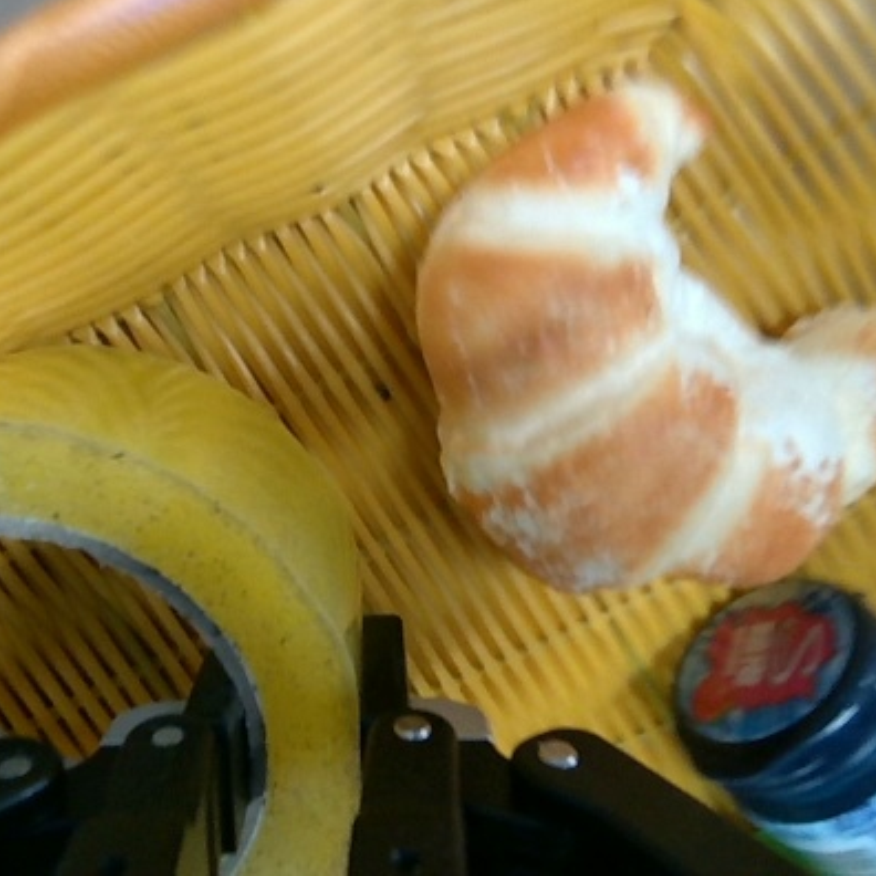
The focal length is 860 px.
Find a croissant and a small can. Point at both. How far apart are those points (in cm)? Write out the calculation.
Croissant: at (635, 439), depth: about 14.2 cm
Small can: at (812, 711), depth: about 16.2 cm
Difference across the image: about 6.8 cm
Depth difference = 16.2 - 14.2 = 2.0 cm
Distance = sqrt(difference across the image^2 + depth difference^2) = sqrt(6.8^2 + 2.0^2) = 7.1 cm
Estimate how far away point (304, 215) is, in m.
0.177
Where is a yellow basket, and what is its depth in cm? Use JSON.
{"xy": [197, 167], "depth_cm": 14.3}
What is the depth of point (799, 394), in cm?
15.3
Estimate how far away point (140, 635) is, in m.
0.193
